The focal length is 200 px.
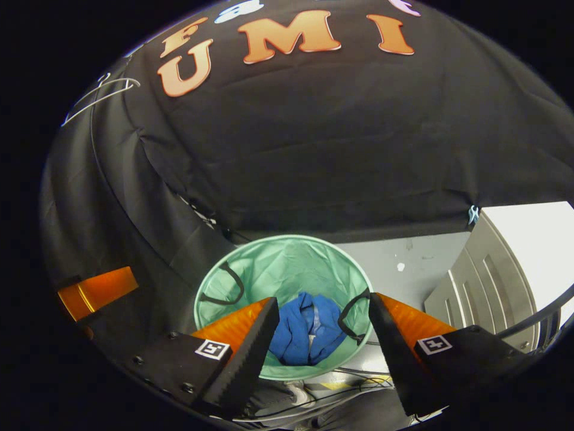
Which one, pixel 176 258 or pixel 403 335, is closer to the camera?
pixel 403 335

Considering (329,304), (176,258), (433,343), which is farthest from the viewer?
(176,258)

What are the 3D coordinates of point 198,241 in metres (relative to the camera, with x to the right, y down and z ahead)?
(-0.484, 0.152, 0.948)

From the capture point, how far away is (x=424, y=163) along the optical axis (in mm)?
640

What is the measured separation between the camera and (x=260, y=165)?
2.605 feet

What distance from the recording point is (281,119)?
64.1cm

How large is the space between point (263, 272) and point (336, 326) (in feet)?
0.89

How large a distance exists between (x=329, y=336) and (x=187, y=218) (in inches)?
34.84

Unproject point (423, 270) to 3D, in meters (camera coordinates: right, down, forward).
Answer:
(0.617, 0.291, 0.687)

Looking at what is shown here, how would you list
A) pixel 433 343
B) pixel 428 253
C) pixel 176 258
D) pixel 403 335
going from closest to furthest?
pixel 433 343
pixel 403 335
pixel 428 253
pixel 176 258

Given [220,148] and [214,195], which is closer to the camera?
[220,148]

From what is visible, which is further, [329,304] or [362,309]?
[329,304]

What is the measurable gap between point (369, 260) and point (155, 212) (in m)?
1.10

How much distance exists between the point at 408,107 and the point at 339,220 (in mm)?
680

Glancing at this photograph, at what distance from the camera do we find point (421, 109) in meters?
0.49

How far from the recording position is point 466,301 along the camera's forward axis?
0.794 feet

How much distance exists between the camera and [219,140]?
73.4cm

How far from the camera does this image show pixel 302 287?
1.858 feet

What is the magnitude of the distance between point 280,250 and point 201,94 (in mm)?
757

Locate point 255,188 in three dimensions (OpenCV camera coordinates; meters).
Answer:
(-0.152, -0.143, 0.879)

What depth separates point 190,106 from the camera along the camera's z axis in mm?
616

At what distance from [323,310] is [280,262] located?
0.21 metres

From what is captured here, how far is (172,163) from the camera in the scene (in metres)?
0.83
